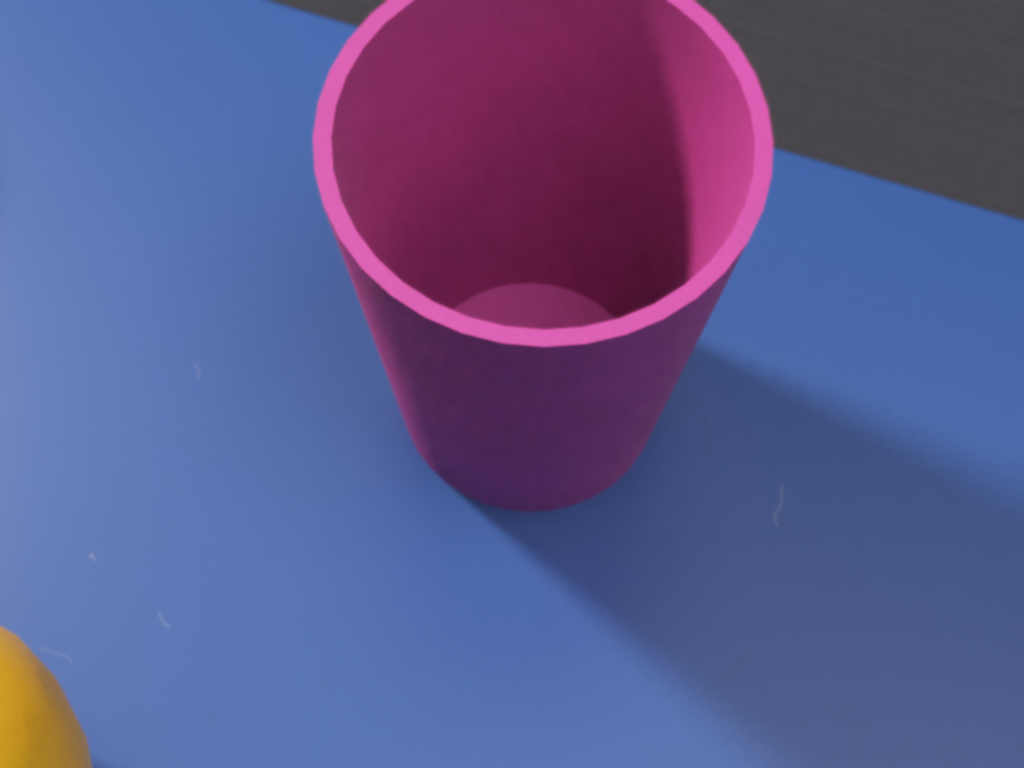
Operator: What is the distance between the camera and the cup located at (539, 223)? Give it in millimetres. Number only.
Robot: 433
Operator: At what distance from the camera does the spot at pixel (495, 132) appear? Give it in millimetres. Number only.
Robot: 406
Operator: Tell me how far into the scene the spot at pixel (735, 377) sits, measured from the camera. Give it in millimetres. Number only.
Robot: 447
Operator: Of the spot at pixel (606, 180) and the spot at pixel (334, 124), which one is farther from the camera?
Robot: spot at pixel (606, 180)
